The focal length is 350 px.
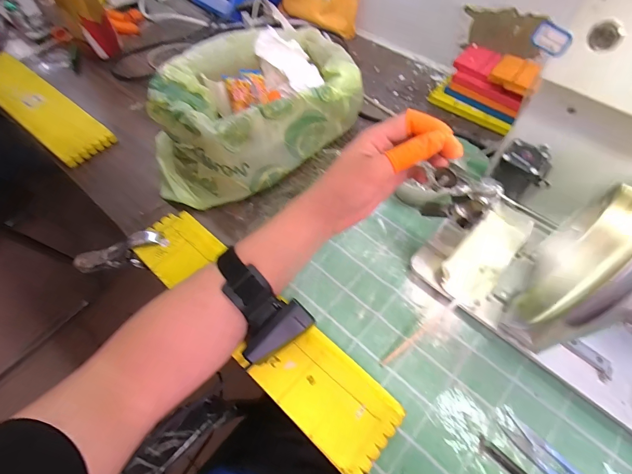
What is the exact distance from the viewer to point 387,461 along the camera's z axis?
315 millimetres

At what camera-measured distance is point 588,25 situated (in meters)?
0.268

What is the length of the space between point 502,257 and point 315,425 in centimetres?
27.1

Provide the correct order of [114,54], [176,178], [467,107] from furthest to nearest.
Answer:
1. [114,54]
2. [467,107]
3. [176,178]

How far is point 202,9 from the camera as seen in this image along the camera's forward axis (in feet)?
2.436

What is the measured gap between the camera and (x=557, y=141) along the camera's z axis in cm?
37.2

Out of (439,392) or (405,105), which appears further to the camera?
(405,105)

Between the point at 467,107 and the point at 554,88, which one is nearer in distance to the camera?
the point at 554,88

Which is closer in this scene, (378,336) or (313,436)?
(313,436)

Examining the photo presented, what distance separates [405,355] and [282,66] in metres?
0.405

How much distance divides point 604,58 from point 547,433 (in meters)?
0.333

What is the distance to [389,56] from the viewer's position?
2.192ft

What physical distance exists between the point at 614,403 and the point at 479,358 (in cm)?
11.8

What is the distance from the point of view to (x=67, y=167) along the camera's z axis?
512mm

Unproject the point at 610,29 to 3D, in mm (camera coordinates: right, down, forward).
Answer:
(223, -157, 262)

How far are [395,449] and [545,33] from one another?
1.271 ft

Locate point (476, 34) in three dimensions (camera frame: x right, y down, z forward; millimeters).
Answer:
(265, -334, 571)

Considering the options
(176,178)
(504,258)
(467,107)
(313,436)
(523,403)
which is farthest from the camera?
(467,107)

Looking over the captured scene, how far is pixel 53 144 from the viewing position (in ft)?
1.803

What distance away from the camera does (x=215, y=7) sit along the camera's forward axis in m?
0.714

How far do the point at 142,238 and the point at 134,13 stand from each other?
0.614 meters

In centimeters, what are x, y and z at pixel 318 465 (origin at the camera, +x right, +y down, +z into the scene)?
(0.3, 25.6, 38.7)

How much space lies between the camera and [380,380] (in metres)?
0.354
